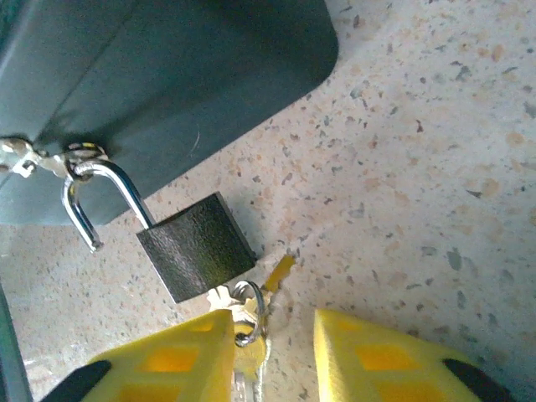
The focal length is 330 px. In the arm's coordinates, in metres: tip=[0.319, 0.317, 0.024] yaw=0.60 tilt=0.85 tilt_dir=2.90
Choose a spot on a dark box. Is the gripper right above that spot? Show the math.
Dark box: pixel (167, 75)
Spot straight below the gripper: (299, 318)
Gap right in the picture ≈ -0.009 m
Gap up in the picture ≈ 0.065 m
Picture right, in the arm's axes = (cos(yaw), sin(yaw)) = (cos(0.60), sin(0.60)) = (0.825, 0.565)
Picture up, in the arm's axes = (-sin(yaw), cos(yaw)) = (-0.565, 0.825)
Move = gap right · picture right + gap up · picture up = -0.009 · (0.825, 0.565) + 0.065 · (-0.565, 0.825) = (-0.044, 0.049) m
Target = tip + move = (0.319, 0.317) + (-0.044, 0.049) = (0.275, 0.366) m
Length of the move = √((-0.044)² + 0.049²) = 0.066 m
Lined up (within 0.02 m)? 0.066 ≥ 0.02, so no
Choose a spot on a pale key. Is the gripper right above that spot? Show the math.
Pale key: pixel (224, 298)
Spot straight below the gripper: (299, 318)
Gap right in the picture ≈ -0.027 m
Gap up in the picture ≈ 0.004 m
Picture right, in the arm's axes = (cos(yaw), sin(yaw)) = (cos(0.60), sin(0.60)) = (0.825, 0.565)
Picture up, in the arm's axes = (-sin(yaw), cos(yaw)) = (-0.565, 0.825)
Move = gap right · picture right + gap up · picture up = -0.027 · (0.825, 0.565) + 0.004 · (-0.565, 0.825) = (-0.025, -0.012) m
Target = tip + move = (0.319, 0.317) + (-0.025, -0.012) = (0.294, 0.305) m
Length of the move = √((-0.025)² + (-0.012)²) = 0.028 m
Lined up (within 0.02 m)? 0.028 ≥ 0.02, so no
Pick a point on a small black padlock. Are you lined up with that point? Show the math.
Small black padlock: pixel (197, 249)
Spot straight below the gripper: (299, 318)
Gap right in the picture ≈ -0.025 m
Gap up in the picture ≈ 0.022 m
Picture right, in the arm's axes = (cos(yaw), sin(yaw)) = (cos(0.60), sin(0.60)) = (0.825, 0.565)
Picture up, in the arm's axes = (-sin(yaw), cos(yaw)) = (-0.565, 0.825)
Move = gap right · picture right + gap up · picture up = -0.025 · (0.825, 0.565) + 0.022 · (-0.565, 0.825) = (-0.033, 0.004) m
Target = tip + move = (0.319, 0.317) + (-0.033, 0.004) = (0.286, 0.321) m
Length of the move = √((-0.033)² + 0.004²) = 0.033 m
Lined up (within 0.02 m)? 0.033 ≥ 0.02, so no
